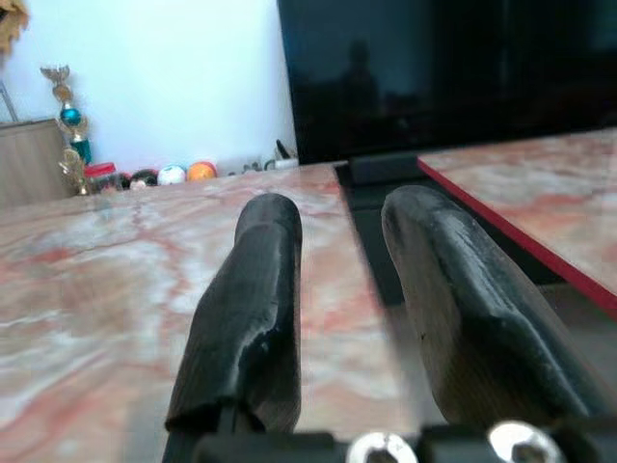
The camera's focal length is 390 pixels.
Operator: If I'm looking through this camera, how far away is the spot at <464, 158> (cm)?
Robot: About 82 centimeters.
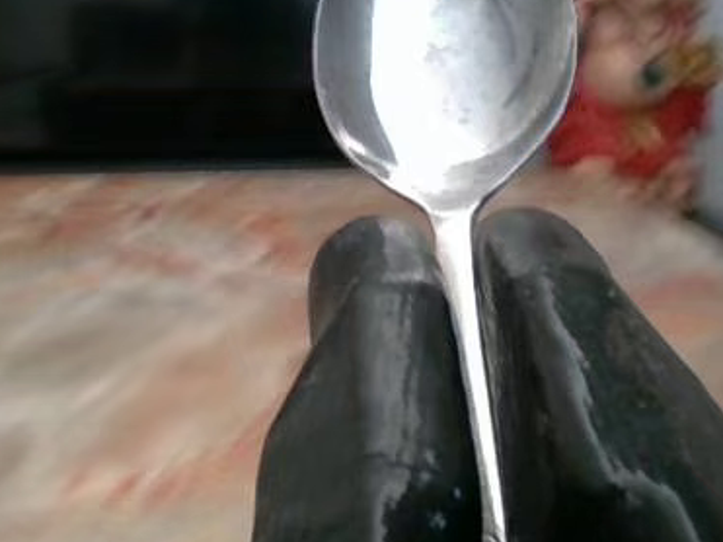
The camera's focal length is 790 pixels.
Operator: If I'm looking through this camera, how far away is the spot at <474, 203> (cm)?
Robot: About 11 centimeters.
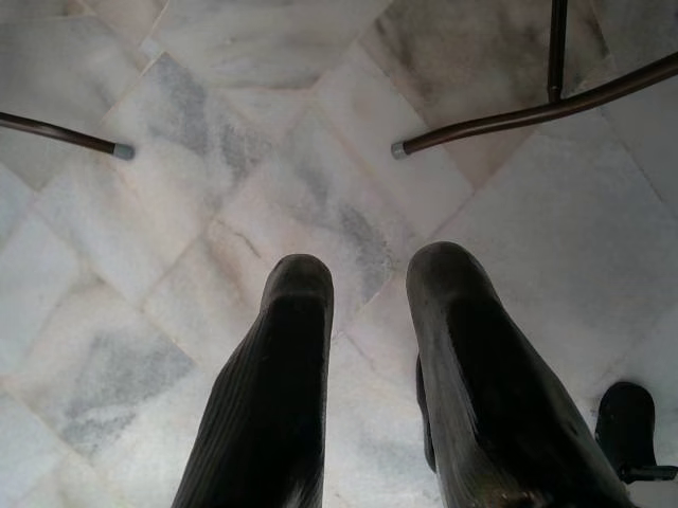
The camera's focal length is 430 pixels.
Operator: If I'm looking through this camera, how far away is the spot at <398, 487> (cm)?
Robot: About 67 centimeters.
